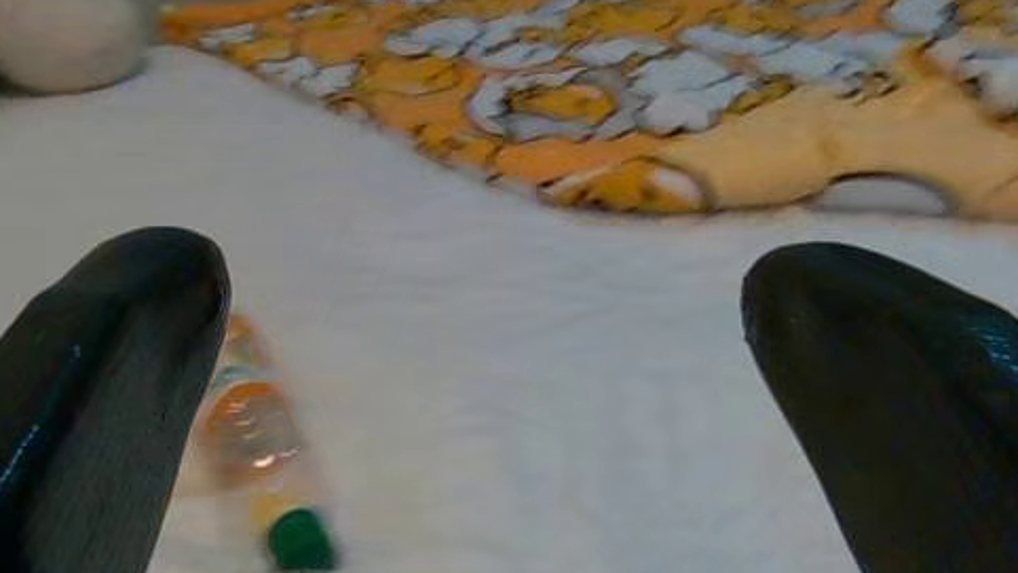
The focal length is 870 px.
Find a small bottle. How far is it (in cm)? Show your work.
Pixel: (252, 445)
Edges: (210, 470), (299, 436)
Size in pixels = sqrt((299 - 210)**2 + (470 - 436)**2) = 95 px
Actual size ~ 4.7 cm
Distance = focal length * actual size / size in pixels = 870 * 4.7 / 95 = 43.0 cm
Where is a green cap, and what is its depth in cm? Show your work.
Pixel: (298, 540)
Edges: (285, 513), (311, 571)
Size in pixels = sqrt((311 - 285)**2 + (571 - 513)**2) = 64 px
Actual size ~ 2.7 cm
Distance = focal length * actual size / size in pixels = 870 * 2.7 / 64 = 36.7 cm
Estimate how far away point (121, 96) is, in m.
1.044
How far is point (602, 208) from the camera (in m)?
0.672
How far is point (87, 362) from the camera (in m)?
0.070
